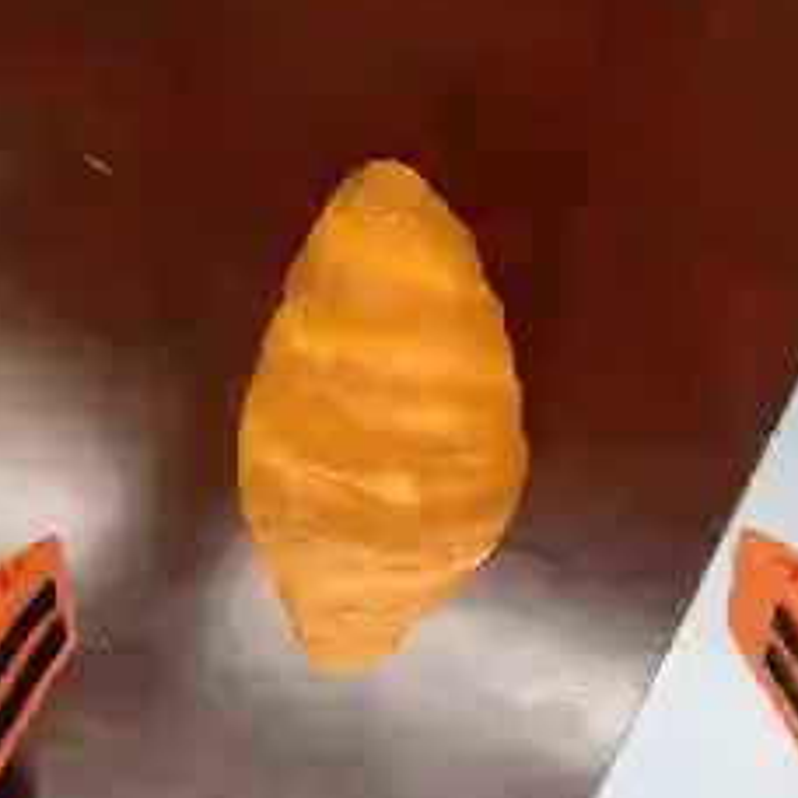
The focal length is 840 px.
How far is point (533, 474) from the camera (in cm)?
22.7
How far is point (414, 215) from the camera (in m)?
0.179
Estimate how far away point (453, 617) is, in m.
0.259
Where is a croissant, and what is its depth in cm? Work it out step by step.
Pixel: (383, 442)
Edge pixels: (240, 429), (518, 400)
Span in pixels = sqrt((518 - 240)^2 + (429 - 400)^2) = 280 px
Real span ≈ 6.5 cm
Depth = focal length * real span / span in pixels = 840 * 6.5 / 280 = 19.5 cm
